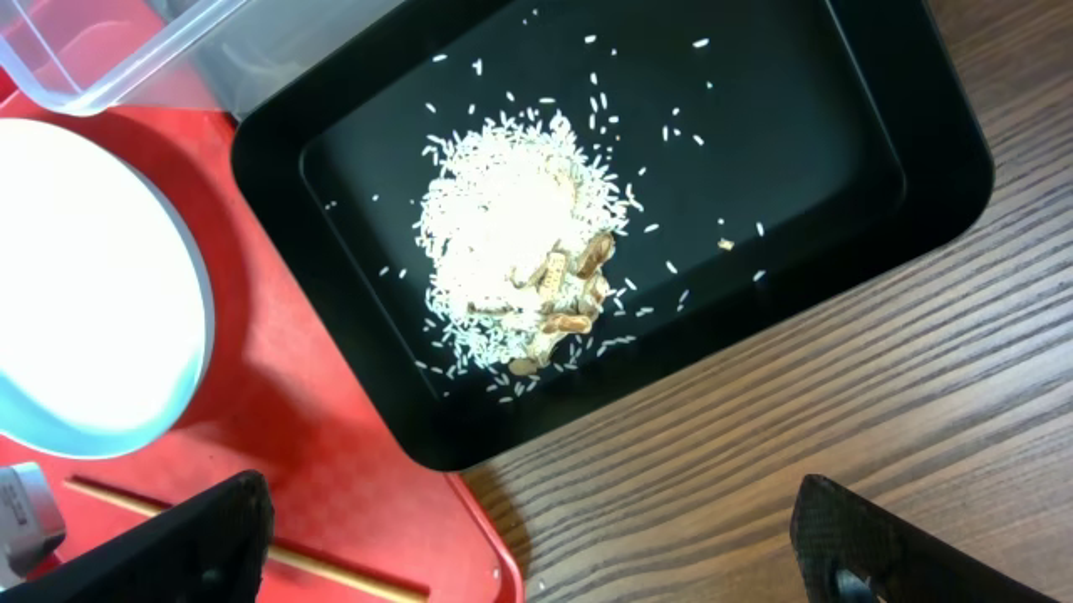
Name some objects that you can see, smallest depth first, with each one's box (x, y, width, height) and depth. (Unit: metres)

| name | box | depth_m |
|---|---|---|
| clear plastic container | [0, 0, 402, 116] | 0.190 |
| black tray | [233, 0, 760, 471] | 0.243 |
| brown food piece | [538, 251, 29, 57] | 0.258 |
| white rice pile | [417, 112, 212, 256] | 0.259 |
| brown food piece | [577, 233, 37, 47] | 0.259 |
| brown food piece | [578, 271, 32, 51] | 0.265 |
| brown food piece | [542, 313, 50, 20] | 0.266 |
| brown food piece | [526, 332, 42, 36] | 0.274 |
| brown food piece | [508, 358, 32, 19] | 0.281 |
| white bowl | [0, 119, 215, 338] | 0.304 |
| red tray | [0, 82, 523, 521] | 0.306 |

